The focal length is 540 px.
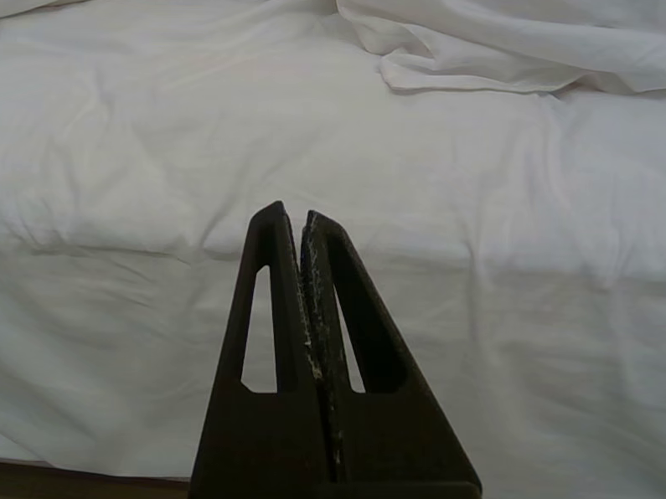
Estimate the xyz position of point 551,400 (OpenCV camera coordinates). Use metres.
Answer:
(0.132, 0.092, 0.352)

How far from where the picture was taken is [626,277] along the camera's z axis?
314 mm

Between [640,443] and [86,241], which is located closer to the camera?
[86,241]

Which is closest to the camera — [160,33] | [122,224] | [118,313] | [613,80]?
[122,224]

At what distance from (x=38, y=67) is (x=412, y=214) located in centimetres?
27.5

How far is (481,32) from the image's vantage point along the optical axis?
34.5cm

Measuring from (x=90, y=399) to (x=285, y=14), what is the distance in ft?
1.090

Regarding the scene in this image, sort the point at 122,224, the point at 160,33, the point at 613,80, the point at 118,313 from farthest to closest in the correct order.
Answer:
1. the point at 160,33
2. the point at 613,80
3. the point at 118,313
4. the point at 122,224

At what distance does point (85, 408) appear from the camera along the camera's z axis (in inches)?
14.52

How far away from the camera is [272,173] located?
0.306 m

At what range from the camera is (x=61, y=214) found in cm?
29.6

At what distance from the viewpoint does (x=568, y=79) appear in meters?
0.363

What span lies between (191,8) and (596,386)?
0.406 meters

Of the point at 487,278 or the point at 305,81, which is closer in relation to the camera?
the point at 487,278

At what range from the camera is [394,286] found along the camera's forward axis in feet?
1.045

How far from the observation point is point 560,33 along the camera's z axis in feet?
1.116

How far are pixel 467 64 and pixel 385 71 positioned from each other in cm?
5.0

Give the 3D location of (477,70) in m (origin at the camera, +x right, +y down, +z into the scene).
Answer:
(0.089, -0.113, 0.357)

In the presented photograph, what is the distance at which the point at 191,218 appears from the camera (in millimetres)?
299

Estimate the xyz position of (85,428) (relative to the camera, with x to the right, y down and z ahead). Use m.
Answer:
(-0.181, 0.131, 0.376)

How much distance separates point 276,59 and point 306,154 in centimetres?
9.9

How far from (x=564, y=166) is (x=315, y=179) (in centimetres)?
14.5

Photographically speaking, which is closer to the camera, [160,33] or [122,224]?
[122,224]
